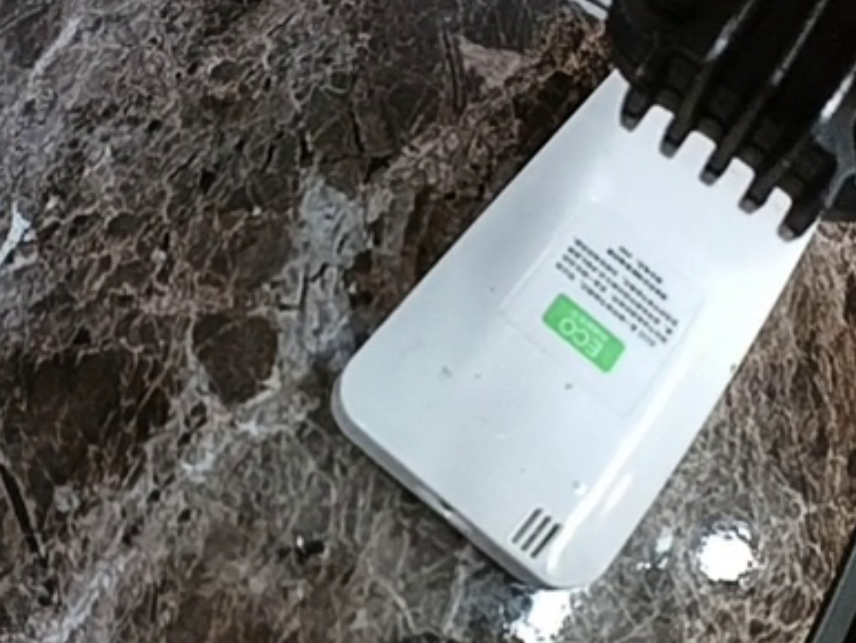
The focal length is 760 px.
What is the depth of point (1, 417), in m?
0.126
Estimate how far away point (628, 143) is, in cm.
13.9
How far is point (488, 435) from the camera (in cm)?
12.0
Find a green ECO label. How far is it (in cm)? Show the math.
Location: (597, 344)
Edges: (550, 305), (617, 360)
Size in pixels = √((617 − 550)² + (360 − 305)²) = 87 px
Actual size ≈ 1.5 cm
Depth = focal length × actual size ÷ size in pixels = 760 × 1.5 ÷ 87 = 13.1 cm
